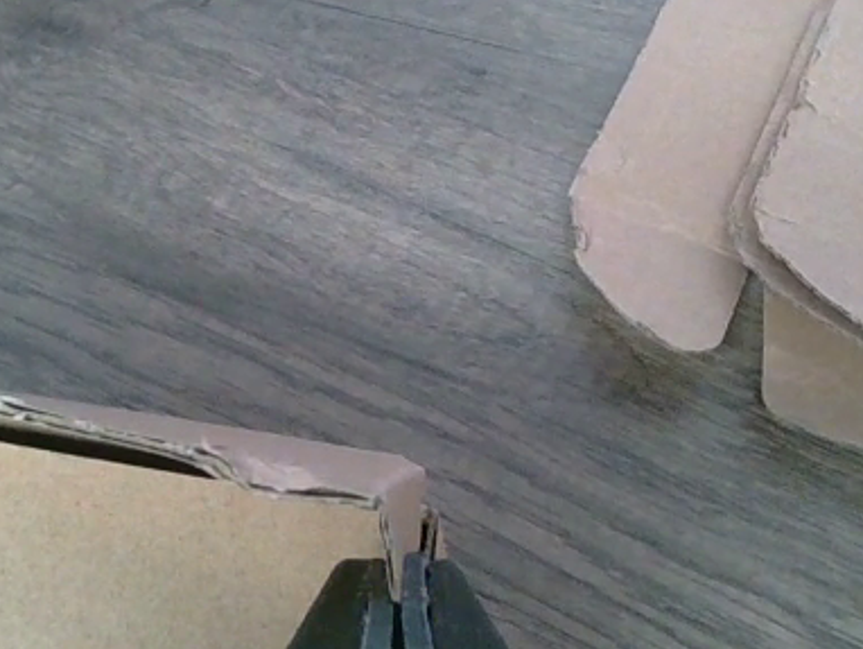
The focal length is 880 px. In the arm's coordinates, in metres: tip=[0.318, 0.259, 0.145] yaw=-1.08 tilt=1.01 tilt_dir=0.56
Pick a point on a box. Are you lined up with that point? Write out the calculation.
Box: pixel (55, 577)
Where the gripper would land if lowered straight down: (394, 614)
Error right in the image ≈ -0.039 m
Error up in the image ≈ 0.005 m
Image right, in the arm's axes = (cos(yaw), sin(yaw)) = (cos(-1.08), sin(-1.08)) = (0.471, -0.882)
Image up, in the arm's axes = (-sin(yaw), cos(yaw)) = (0.882, 0.471)
Move = error right * image right + error up * image up = -0.039 * (0.471, -0.882) + 0.005 * (0.882, 0.471) = (-0.014, 0.037) m
New position = tip + move = (0.318, 0.259) + (-0.014, 0.037) = (0.304, 0.296) m
Distance to move = sqrt((-0.014)^2 + 0.037^2) = 0.040 m
Lined up (within 0.02 m)? 0.040 >= 0.02, so no
